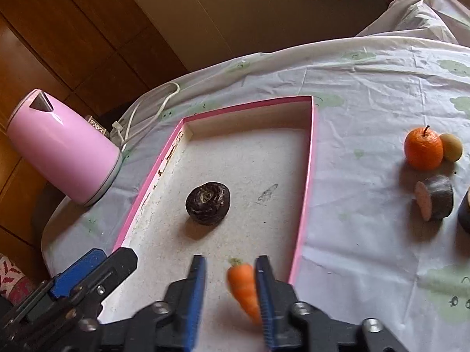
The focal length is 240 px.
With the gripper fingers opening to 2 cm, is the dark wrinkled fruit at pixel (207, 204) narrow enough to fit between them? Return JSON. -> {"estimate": false}
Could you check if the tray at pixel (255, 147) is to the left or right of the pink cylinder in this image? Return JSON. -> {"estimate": "right"}
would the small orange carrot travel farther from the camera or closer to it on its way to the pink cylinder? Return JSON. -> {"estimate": "farther"}
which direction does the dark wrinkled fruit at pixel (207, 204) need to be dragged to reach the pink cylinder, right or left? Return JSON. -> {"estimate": "left"}
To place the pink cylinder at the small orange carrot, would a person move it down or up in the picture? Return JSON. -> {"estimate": "down"}
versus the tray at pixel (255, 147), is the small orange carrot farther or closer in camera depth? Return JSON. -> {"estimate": "closer"}
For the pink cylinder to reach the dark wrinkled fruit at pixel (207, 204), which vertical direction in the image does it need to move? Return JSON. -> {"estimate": "down"}
